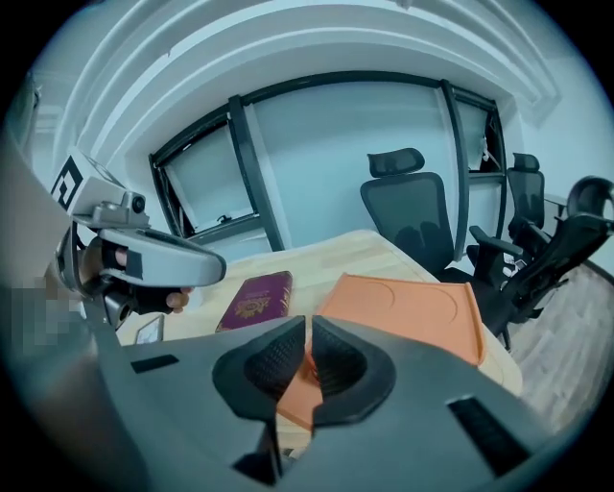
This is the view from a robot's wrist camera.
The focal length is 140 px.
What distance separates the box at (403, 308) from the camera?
Approx. 7.8 inches.
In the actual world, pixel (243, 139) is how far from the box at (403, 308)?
Approx. 45.4 inches.
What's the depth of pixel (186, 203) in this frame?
Approx. 43.6 inches.
